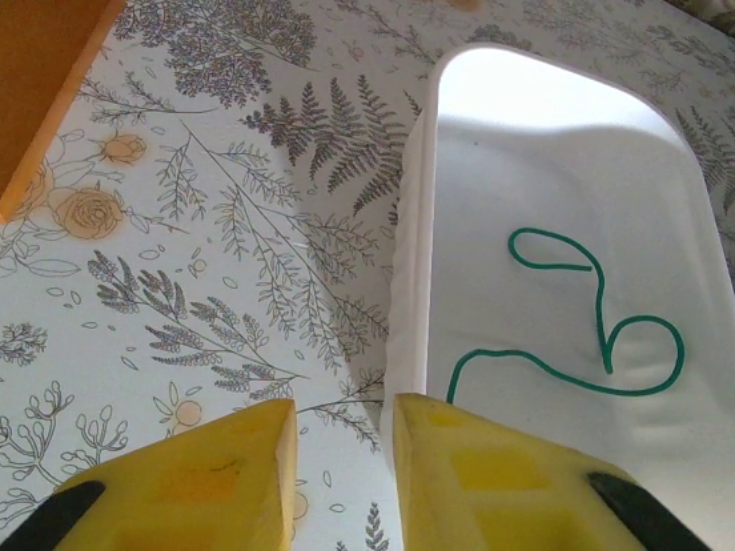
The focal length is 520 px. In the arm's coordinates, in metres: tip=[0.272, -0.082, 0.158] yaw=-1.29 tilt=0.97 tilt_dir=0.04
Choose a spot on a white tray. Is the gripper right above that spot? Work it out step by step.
White tray: at (417, 260)
Spot straight below the gripper: (236, 467)
Error right in the image ≈ 0.057 m
Error up in the image ≈ 0.072 m
Image right, in the arm's axes = (cos(yaw), sin(yaw)) = (cos(-1.29), sin(-1.29)) = (0.277, -0.961)
Image up, in the arm's axes = (-sin(yaw), cos(yaw)) = (0.961, 0.277)
Move = error right · image right + error up · image up = 0.057 · (0.277, -0.961) + 0.072 · (0.961, 0.277) = (0.085, -0.035) m
New position = tip + move = (0.272, -0.082) + (0.085, -0.035) = (0.357, -0.117) m
Length of the move = √(0.085² + (-0.035)²) = 0.092 m
Lined up (within 0.02 m)? 0.092 ≥ 0.02, so no
